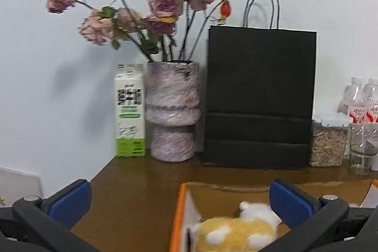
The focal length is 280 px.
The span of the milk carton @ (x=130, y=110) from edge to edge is 0.072 metres.
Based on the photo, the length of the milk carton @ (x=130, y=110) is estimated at 0.233 metres.
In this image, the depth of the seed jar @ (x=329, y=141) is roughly 0.616 metres.
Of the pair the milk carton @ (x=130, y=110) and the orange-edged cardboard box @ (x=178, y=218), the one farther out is the milk carton.
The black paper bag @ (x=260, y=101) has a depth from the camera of 0.625 metres.
